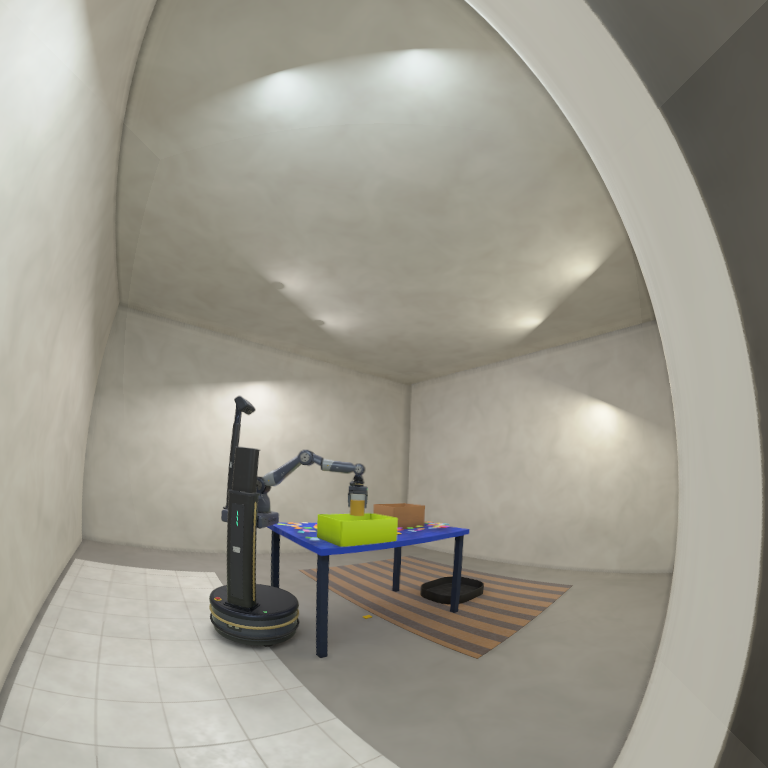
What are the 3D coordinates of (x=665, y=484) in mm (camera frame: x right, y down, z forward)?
(2833, 1012, 2383)

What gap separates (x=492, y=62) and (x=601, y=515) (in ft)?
12.795

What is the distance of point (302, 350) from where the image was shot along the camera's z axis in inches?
171.10

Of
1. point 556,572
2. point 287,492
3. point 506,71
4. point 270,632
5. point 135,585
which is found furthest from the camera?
point 287,492

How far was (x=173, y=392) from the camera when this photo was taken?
130.20 inches

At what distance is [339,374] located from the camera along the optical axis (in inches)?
192.56

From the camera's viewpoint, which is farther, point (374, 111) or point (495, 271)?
point (495, 271)

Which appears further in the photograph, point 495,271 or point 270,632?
point 495,271

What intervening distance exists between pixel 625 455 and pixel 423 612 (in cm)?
255.9

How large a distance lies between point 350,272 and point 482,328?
1626 millimetres

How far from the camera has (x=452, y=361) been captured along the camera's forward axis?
4508 millimetres

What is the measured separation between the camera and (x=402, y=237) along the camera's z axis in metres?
2.143

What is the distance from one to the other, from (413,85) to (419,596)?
357.3cm

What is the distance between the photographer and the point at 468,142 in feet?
4.389

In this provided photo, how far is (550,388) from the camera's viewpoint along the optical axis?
3.711m

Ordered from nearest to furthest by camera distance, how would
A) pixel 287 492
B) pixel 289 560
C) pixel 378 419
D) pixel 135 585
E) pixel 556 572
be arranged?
pixel 135 585, pixel 556 572, pixel 289 560, pixel 287 492, pixel 378 419

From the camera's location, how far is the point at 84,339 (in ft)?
6.152

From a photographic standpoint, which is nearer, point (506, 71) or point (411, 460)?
point (506, 71)

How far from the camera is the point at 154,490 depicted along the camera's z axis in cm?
294.4

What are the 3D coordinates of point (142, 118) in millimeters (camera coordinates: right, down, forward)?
(-1272, -1399, 1006)

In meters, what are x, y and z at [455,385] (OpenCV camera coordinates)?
(1.079, 0.023, 4.927)

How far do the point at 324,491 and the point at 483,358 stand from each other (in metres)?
2.828

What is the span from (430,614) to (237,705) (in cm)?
168.3
